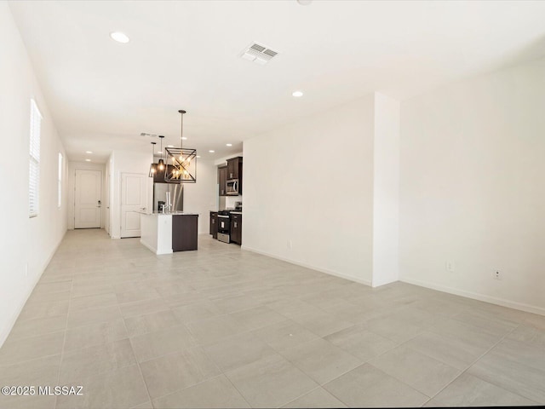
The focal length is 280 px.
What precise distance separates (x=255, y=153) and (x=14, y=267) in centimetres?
483

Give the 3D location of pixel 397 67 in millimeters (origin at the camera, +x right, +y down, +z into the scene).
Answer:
(1455, -1594, 3252)

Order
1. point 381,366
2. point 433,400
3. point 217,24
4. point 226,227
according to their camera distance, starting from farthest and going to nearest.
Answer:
point 226,227
point 217,24
point 381,366
point 433,400

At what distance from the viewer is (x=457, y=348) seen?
2.30 meters

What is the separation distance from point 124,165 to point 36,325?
23.4ft

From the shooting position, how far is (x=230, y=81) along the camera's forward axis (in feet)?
12.1

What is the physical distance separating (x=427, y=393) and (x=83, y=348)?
252 cm

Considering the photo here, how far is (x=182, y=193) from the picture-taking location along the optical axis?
32.7 ft

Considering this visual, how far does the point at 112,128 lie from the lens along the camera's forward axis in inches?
241

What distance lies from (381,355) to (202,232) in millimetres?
8947

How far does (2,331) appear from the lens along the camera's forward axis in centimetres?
225

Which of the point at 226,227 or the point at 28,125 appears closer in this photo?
the point at 28,125

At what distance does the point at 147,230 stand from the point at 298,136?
461cm

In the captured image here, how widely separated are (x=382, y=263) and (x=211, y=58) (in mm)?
3535

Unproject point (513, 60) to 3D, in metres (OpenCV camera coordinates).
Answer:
(2.65, -1.58, 3.07)

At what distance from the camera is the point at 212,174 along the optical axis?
10.5 metres

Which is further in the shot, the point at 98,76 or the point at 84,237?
the point at 84,237

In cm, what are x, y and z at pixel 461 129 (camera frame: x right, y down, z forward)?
(246, -98, 362)

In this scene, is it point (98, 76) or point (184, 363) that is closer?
point (184, 363)

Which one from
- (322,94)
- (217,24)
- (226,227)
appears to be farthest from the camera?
(226,227)

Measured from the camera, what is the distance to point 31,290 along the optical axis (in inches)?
139

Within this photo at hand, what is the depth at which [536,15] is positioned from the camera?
2.34 m

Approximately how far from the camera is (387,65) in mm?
3195
